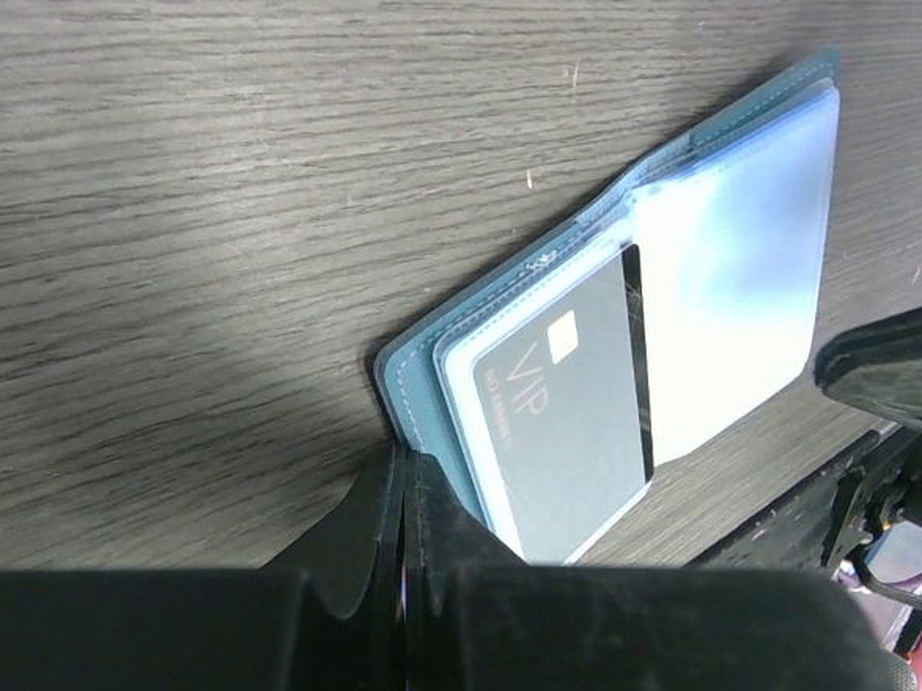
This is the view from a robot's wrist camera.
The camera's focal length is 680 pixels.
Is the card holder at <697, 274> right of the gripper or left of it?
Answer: Right
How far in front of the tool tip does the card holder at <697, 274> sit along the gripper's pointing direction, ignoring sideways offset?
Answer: 5.3cm
